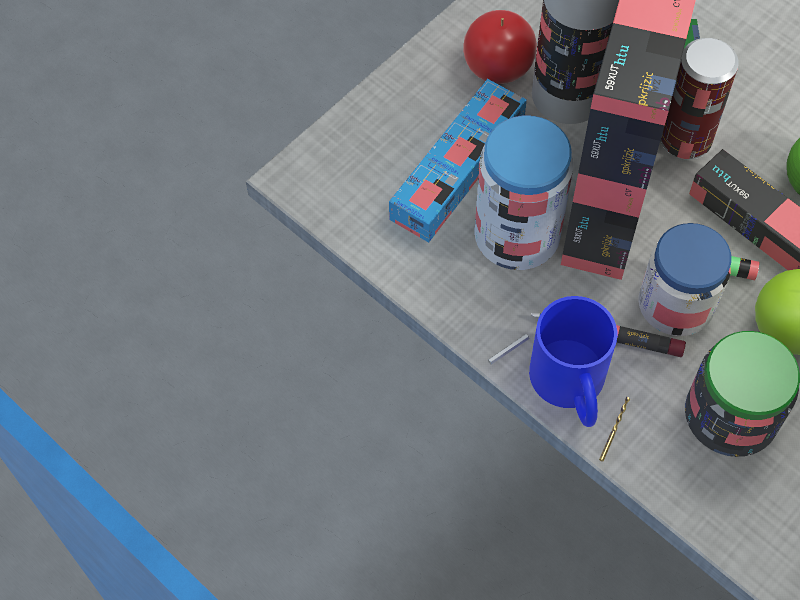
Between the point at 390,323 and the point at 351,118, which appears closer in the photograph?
the point at 351,118

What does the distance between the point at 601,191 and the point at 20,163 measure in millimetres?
1523

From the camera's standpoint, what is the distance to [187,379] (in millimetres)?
2254

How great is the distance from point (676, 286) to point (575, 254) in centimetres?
12.2

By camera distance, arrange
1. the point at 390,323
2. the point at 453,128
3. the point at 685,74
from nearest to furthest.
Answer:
the point at 685,74
the point at 453,128
the point at 390,323

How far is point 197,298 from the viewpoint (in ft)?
7.625

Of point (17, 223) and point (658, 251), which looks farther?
point (17, 223)

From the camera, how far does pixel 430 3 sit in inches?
102.94

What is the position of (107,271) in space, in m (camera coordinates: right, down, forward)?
(-0.499, -0.049, 2.350)

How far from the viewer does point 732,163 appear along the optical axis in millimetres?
1337

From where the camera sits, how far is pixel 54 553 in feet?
6.954

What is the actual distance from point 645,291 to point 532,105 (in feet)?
0.849

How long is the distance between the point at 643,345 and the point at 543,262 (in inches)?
4.97

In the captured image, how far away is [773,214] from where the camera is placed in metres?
1.310

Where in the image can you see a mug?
[573,343]

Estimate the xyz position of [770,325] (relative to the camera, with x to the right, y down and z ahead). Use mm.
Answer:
(334, 23, 1243)

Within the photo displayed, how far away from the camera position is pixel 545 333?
125.6cm

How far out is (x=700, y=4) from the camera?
1.477 m
